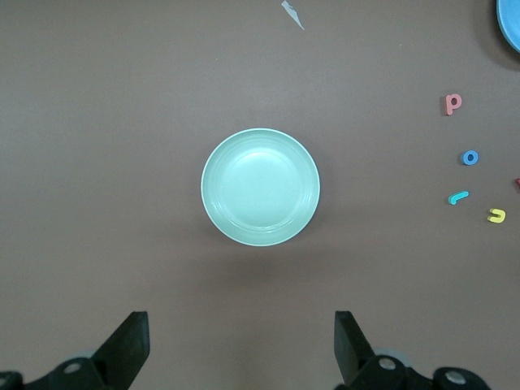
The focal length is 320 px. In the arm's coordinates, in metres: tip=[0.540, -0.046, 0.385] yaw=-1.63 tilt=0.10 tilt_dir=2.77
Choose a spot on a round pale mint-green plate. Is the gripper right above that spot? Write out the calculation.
Round pale mint-green plate: pixel (261, 178)
Where the gripper would land: (263, 194)
Gap right in the image ≈ -0.003 m
Gap up in the image ≈ 0.027 m
Image right, in the arm's axes = (cos(yaw), sin(yaw)) = (cos(-1.63), sin(-1.63)) = (-0.059, -0.998)
Image up, in the arm's axes = (-sin(yaw), cos(yaw)) = (0.998, -0.059)
Move = gap right * image right + gap up * image up = -0.003 * (-0.059, -0.998) + 0.027 * (0.998, -0.059) = (0.027, 0.001) m
Goal = tip + move = (0.540, -0.046) + (0.027, 0.001) = (0.567, -0.045) m
Length of the move = sqrt(0.027^2 + 0.001^2) = 0.027 m
Lined up (within 0.02 m)? 0.027 >= 0.02, so no
